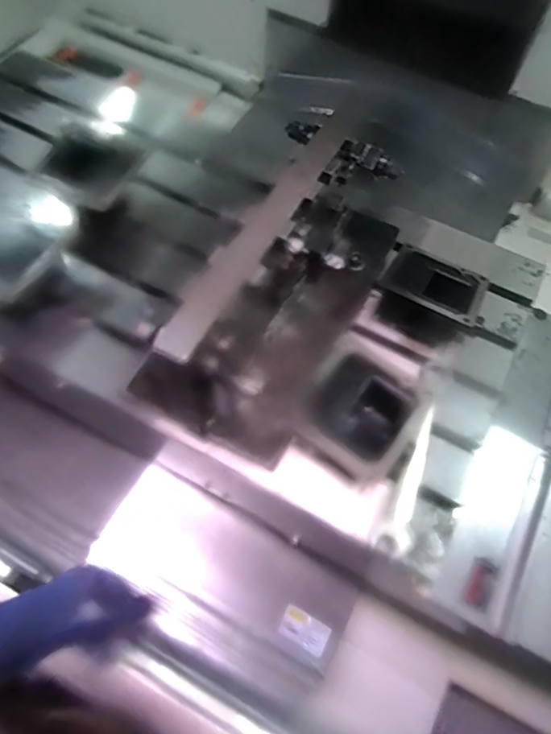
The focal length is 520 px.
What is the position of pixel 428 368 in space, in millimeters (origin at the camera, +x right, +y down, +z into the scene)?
(241, 2, 814)

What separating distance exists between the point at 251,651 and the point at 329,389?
1.888ft

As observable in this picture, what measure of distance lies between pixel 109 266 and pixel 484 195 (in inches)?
48.47

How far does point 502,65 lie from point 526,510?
128.6cm

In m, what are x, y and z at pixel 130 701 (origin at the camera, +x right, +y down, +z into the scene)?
(-0.188, 0.433, 0.671)

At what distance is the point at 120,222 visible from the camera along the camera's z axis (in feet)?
3.14

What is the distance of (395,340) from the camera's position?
2.873 ft

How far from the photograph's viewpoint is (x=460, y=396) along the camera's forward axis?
79.6cm

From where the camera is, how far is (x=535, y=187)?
160.6cm

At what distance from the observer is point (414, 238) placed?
98.6cm

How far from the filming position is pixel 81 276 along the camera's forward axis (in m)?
0.83

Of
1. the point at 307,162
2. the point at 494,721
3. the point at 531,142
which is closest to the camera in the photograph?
the point at 307,162

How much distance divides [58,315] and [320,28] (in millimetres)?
1307

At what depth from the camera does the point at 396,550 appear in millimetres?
699

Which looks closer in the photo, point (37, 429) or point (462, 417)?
point (462, 417)

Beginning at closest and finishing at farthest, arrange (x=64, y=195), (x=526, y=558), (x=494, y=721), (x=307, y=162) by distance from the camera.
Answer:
(x=307, y=162), (x=526, y=558), (x=64, y=195), (x=494, y=721)

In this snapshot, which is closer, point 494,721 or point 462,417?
point 462,417

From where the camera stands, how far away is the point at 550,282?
1.71m

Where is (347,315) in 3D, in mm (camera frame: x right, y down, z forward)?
(116, -82, 834)

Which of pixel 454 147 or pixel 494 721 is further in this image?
pixel 454 147

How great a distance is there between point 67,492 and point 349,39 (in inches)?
59.60

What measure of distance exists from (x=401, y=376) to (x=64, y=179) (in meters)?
0.70

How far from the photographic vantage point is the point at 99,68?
2019 millimetres
